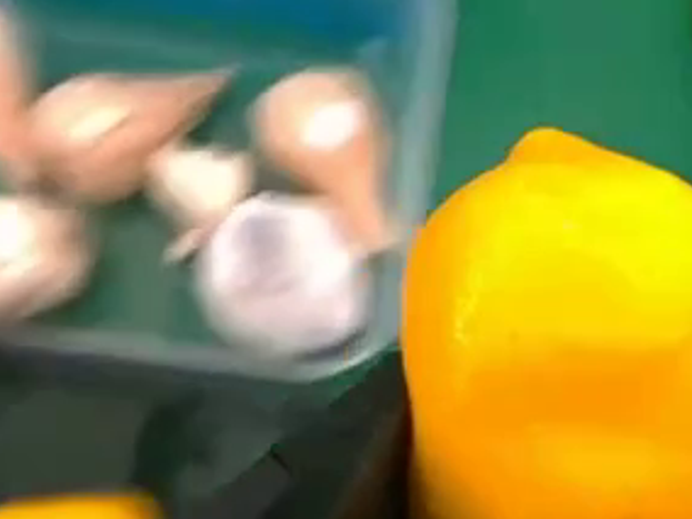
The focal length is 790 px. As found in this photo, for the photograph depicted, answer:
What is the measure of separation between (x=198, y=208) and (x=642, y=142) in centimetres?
18.1

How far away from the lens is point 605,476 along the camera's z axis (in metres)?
0.073

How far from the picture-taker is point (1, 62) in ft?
0.997

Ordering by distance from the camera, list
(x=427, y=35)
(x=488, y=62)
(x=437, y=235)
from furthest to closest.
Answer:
(x=488, y=62) > (x=427, y=35) > (x=437, y=235)

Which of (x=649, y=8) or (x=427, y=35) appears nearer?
(x=427, y=35)

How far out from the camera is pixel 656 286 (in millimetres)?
77

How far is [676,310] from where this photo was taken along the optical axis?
76 mm

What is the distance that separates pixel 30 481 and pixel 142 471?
37mm

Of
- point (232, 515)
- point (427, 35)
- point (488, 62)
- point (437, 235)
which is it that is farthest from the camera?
point (488, 62)

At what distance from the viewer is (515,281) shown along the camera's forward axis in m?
0.080

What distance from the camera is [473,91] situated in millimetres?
328

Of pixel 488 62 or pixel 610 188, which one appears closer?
pixel 610 188

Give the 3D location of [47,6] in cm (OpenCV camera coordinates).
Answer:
(-11.5, -10.0, 33.6)

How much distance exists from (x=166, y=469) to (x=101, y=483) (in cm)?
2.2

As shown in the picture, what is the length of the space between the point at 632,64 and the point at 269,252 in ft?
0.596

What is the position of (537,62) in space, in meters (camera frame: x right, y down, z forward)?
(0.082, -0.085, 0.332)

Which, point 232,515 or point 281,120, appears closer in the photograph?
point 232,515

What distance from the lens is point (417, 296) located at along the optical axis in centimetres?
9.2

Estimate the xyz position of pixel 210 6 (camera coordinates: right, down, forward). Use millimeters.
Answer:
(-51, -99, 322)

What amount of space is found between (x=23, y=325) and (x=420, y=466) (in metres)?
0.245

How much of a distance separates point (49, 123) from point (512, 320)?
0.248m

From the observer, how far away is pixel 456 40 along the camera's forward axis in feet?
1.099

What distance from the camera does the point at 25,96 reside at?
0.311m
